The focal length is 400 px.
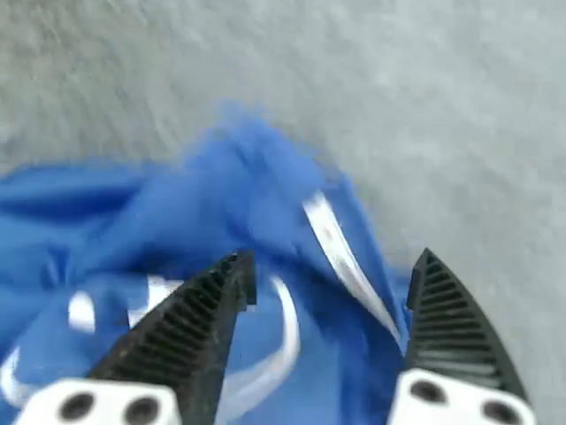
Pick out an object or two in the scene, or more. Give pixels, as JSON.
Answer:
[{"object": "blue shirt", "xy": [177, 240]}]

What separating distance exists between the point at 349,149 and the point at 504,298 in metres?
0.11

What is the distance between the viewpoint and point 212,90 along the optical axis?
0.518 ft

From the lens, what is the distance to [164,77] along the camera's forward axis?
155mm

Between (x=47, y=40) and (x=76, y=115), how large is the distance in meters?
0.03

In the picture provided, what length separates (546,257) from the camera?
0.645 ft

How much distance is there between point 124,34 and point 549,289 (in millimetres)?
228

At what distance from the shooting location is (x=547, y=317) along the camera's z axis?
0.21 m

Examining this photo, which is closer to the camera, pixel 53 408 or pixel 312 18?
pixel 53 408

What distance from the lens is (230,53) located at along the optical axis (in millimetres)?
154

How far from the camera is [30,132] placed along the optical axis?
0.16m

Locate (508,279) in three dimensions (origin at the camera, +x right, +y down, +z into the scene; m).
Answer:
(0.108, 0.033, 0.199)

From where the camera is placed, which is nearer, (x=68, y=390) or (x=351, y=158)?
(x=68, y=390)

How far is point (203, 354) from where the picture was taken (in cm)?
9.0

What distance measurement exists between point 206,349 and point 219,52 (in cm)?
11.2

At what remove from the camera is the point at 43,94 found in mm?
155

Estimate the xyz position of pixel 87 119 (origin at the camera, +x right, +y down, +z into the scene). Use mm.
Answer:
(-81, -37, 159)
